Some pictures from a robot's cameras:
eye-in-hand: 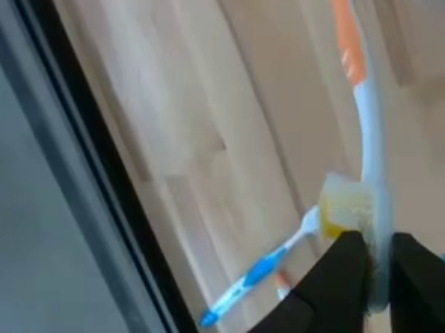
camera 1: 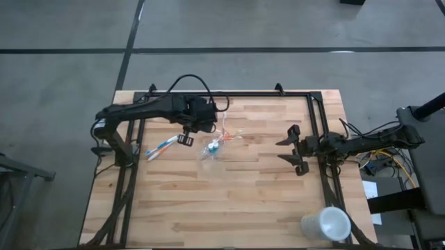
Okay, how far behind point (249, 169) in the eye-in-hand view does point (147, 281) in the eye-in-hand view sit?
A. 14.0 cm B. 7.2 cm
B. 7.2 cm
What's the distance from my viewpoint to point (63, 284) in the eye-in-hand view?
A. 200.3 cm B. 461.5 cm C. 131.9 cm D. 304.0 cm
A. 200.3 cm
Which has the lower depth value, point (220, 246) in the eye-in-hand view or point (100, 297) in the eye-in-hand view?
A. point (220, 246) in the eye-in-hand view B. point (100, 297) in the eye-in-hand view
A. point (220, 246) in the eye-in-hand view
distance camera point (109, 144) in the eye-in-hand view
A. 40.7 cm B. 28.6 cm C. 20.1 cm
A. 40.7 cm
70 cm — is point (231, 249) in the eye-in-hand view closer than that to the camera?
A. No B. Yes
B. Yes
